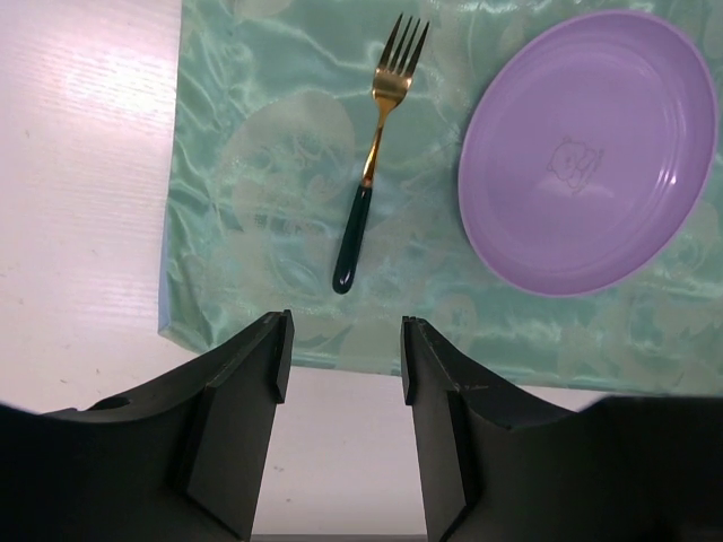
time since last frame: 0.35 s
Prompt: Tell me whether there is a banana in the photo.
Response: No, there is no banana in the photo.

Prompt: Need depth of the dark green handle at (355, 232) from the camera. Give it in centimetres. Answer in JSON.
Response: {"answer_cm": 32.0}

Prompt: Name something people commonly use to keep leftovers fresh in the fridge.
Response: An airtight container

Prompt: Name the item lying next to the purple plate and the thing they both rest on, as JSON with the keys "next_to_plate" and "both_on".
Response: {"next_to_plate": "fork", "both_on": "green cloth"}

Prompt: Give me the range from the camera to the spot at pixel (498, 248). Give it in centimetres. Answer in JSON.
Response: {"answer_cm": 34.6}

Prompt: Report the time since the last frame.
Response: The time since the last frame is 0.35 s.

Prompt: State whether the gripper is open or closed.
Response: The gripper is open.

